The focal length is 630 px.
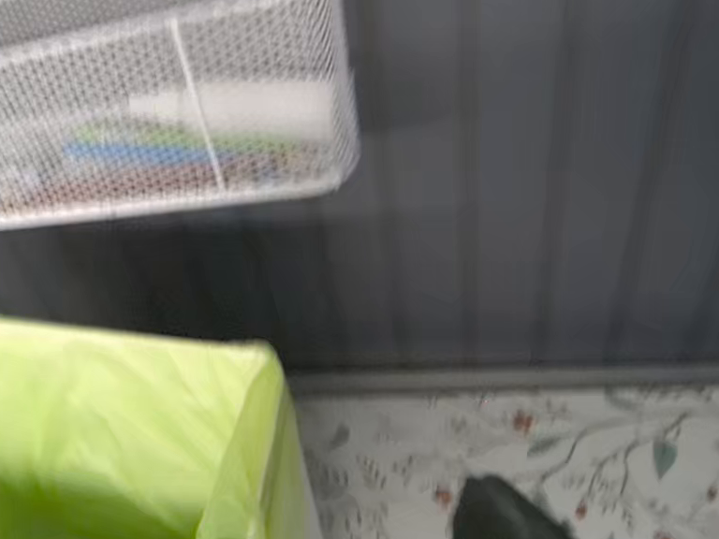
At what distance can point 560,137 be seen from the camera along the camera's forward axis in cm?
48.4

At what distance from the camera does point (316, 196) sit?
20.18 inches

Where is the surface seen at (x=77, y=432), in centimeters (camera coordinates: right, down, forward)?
(-17.3, 9.7, 38.0)

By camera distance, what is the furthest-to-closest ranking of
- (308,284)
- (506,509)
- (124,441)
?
(308,284) → (124,441) → (506,509)

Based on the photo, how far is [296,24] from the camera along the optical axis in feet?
0.87

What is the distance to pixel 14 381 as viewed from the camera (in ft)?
1.15

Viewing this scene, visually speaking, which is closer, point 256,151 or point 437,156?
point 256,151

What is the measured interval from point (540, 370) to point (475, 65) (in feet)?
1.03

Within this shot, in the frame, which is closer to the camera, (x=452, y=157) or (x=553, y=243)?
(x=452, y=157)

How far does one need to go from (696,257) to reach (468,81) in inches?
9.41

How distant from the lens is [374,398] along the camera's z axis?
651 millimetres

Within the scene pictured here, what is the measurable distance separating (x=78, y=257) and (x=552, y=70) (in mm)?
408

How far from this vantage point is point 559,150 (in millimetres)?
494

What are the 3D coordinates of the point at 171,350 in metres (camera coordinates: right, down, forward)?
(-0.093, 0.039, 0.314)

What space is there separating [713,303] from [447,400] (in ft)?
0.70

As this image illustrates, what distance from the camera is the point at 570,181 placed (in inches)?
20.27

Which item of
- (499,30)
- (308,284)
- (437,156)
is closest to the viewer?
(499,30)

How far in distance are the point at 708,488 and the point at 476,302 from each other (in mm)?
187

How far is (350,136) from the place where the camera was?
334 millimetres

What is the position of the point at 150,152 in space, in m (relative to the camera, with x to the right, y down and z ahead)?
(-0.115, -0.059, 0.336)

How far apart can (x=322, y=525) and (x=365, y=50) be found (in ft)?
1.22

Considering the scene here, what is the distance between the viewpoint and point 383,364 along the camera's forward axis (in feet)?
2.26

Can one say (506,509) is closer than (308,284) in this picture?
Yes
